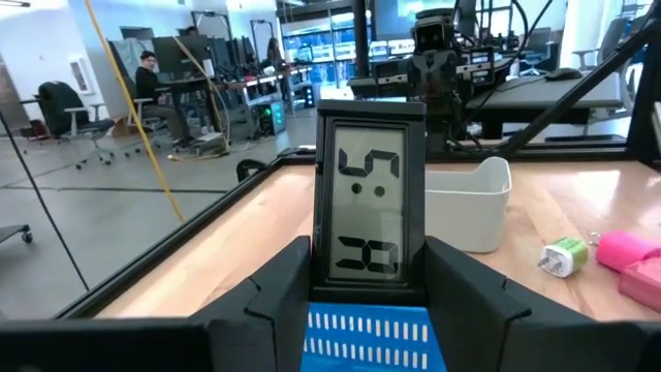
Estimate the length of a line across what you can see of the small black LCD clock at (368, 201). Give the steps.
True size ≈ 3.3 cm
Edge pixels: (315, 200), (423, 203)
Apparent size = √((423 − 315)² + (203 − 200)²) = 108 px
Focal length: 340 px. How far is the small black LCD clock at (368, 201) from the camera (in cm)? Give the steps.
Distance = focal length × true size ÷ apparent size = 340 × 3.3 ÷ 108 = 10.4 cm
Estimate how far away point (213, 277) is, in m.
0.43
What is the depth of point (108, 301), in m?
0.40
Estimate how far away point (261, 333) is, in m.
0.05
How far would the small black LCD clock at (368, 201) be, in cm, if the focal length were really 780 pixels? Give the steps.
Distance = focal length × true size ÷ apparent size = 780 × 3.3 ÷ 108 = 23.8 cm
